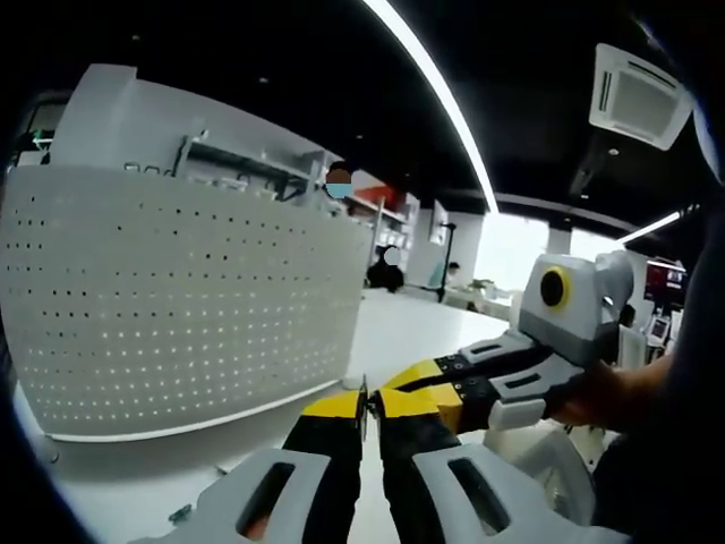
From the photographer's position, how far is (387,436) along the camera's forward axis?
2.53 inches

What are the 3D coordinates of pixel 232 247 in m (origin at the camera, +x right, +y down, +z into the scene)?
(-0.181, -0.041, 0.289)

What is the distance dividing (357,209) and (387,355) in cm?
334.4

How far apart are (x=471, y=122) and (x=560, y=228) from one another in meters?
3.72

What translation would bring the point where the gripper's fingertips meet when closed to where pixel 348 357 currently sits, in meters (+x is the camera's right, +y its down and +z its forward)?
(-0.041, 0.143, 0.438)

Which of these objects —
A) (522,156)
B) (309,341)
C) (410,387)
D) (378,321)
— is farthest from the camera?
(522,156)

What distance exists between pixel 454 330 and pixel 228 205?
1.23 m

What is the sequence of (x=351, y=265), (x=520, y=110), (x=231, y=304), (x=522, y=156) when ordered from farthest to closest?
1. (x=522, y=156)
2. (x=520, y=110)
3. (x=351, y=265)
4. (x=231, y=304)

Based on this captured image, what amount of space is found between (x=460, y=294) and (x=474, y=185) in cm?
262.6

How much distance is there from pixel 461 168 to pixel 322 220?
429.3 centimetres

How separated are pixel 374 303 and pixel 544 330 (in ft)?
4.80

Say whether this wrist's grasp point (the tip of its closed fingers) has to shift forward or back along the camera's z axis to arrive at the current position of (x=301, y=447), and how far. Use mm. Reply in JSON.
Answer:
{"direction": "back", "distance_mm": 65}

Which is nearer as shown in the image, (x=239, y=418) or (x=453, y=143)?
(x=239, y=418)

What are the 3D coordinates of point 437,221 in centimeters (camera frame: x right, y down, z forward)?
(65.4, -51.3, 210.1)

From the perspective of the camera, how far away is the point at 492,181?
4.10 m

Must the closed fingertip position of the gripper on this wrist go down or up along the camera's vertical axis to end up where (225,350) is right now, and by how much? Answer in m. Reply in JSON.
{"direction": "down", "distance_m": 0.059}

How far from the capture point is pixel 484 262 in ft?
16.32

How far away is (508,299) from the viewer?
12.096 feet

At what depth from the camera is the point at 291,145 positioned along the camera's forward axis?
287.0 cm

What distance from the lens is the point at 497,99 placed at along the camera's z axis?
1.81m

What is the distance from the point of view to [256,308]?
34.0cm

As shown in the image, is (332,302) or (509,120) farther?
(509,120)

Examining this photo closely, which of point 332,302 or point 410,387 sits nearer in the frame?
point 410,387

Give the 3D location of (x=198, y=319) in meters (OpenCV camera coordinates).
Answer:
(-0.225, 0.056, 0.264)

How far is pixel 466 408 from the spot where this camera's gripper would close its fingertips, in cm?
6.0

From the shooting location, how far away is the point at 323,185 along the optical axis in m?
2.82

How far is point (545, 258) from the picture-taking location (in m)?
0.13
